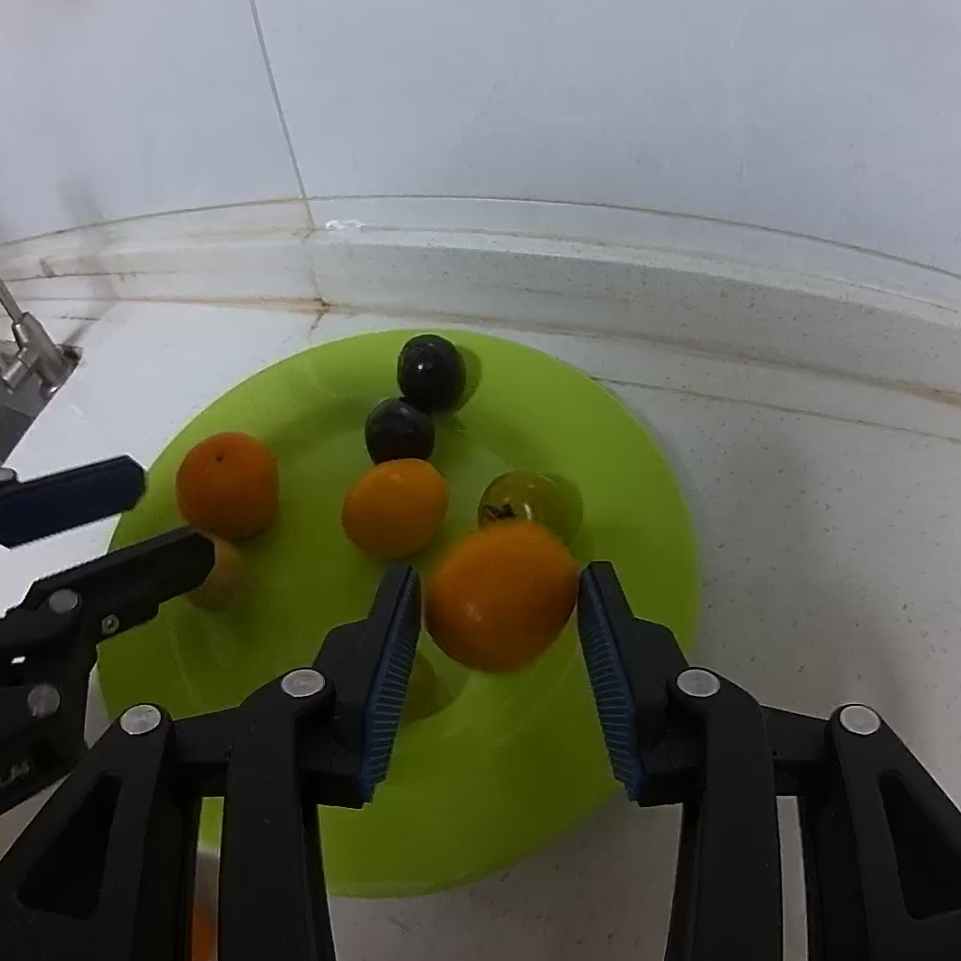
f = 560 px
From the camera's viewpoint, on which side of the small orange located at x=392, y=514 is the faucet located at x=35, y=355 not located: left or right? Answer: right
If a point cloud filter discards everything nearer than a cutoff distance, which of the faucet or the small orange located at x=392, y=514 could survive while the other is cut? Answer: the faucet
If this picture were rotated 180 degrees, would the small orange located at x=392, y=514 end up to the right or left of the faucet? Answer: left
If you set aside whichever of the orange fruit located at x=502, y=591 and the faucet is farther from the camera, is the orange fruit located at x=502, y=591 what remains? Answer: yes
If the camera faces along -z, as in OpenGL, which would have the smaller z coordinate, the small orange located at x=392, y=514 or the orange fruit located at x=502, y=591? Answer: the small orange
